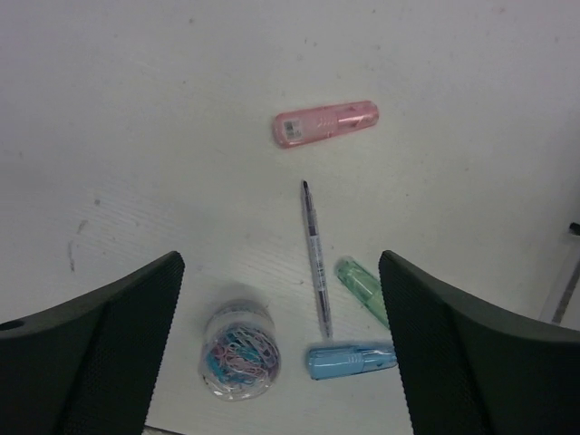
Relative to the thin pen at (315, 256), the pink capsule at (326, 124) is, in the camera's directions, 8 mm right, 104 mm up and 17 mm back.
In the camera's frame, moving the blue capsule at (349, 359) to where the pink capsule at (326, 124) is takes 22 mm left, 195 mm up and 29 mm back.
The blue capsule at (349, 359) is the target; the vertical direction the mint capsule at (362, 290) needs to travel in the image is down.
